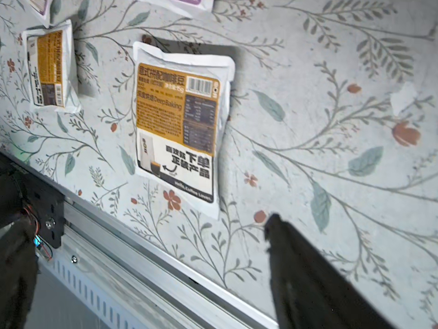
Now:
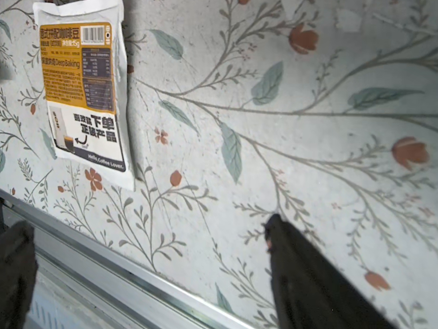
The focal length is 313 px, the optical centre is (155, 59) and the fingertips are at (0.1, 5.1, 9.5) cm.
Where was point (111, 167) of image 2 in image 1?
[197, 196]
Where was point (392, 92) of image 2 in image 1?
out of view
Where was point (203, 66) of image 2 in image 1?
[303, 132]
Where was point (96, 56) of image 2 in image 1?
[200, 105]
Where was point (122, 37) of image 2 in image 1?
[228, 93]
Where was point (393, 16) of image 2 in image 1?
out of view
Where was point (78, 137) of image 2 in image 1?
[166, 165]
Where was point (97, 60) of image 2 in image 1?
[201, 108]
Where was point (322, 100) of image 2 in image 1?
[416, 185]
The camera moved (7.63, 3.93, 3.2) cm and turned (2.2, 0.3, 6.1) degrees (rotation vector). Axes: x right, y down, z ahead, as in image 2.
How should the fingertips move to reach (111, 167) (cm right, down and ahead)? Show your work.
Same point in image 1: (197, 196)
Lens distortion: small
Without the rotation = (197, 196) rotated by (-2.2, -0.3, -6.1) degrees = (211, 205)
Parallax in x = 211 - 111 = 100 px
Pixels from centre = 211 - 155 = 56 px
Depth = (focal length × move right - pixels from centre × move ahead) / parallax = (313 × 7.63 - 56 × 3.2) / 100 = (2388.19 - 179.2) / 100 = 2208.99 / 100 = 22.1 cm
Right of the camera ≈ -3.1 cm
Down from the camera ≈ 7.1 cm
From the fingertips = (right, down, depth) - fingertips = (-3.1, 7.1, 22.1) - (0.1, 5.1, 9.5) = (-3.2, 2.0, 12.6) cm
Between the fingers? no
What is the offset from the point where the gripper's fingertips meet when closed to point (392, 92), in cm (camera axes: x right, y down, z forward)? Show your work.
Same point in image 1: out of view, so can't triangulate
Estimated depth ≈ 12.6 cm
Right of the camera = (x - centre x) × depth / focal length = (392 - 155) × 12.6 / 313 = 9.5 cm
Down from the camera = (y - centre y) × depth / focal length = (92 - 59) × 12.6 / 313 = 1.3 cm
From the fingertips = (right, down, depth) - fingertips = (9.5, 1.3, 12.6) - (0.1, 5.1, 9.5) = (9.4, -3.8, 3.1) cm
Between the fingers? no
